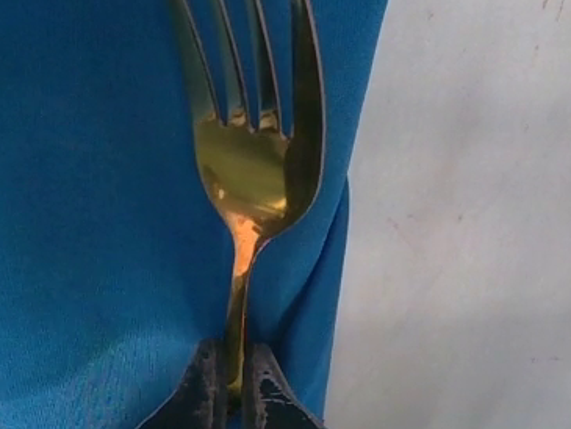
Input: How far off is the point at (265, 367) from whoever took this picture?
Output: about 12.2 cm
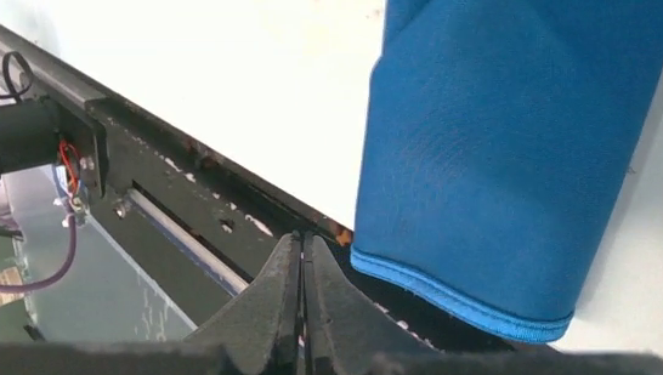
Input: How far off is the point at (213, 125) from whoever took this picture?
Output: about 31.4 cm
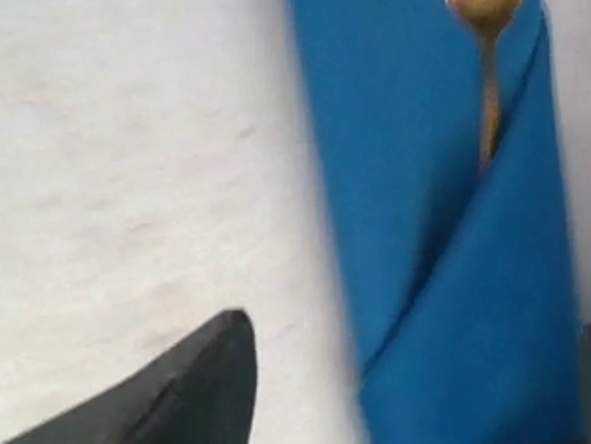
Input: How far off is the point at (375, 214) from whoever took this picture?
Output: about 26.6 cm
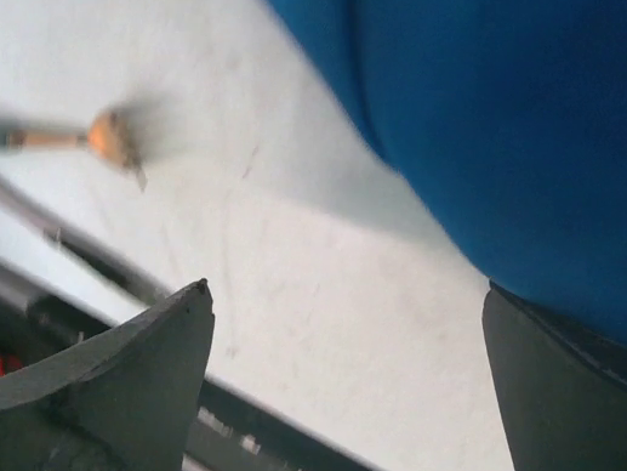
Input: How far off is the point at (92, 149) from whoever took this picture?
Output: about 23.2 cm
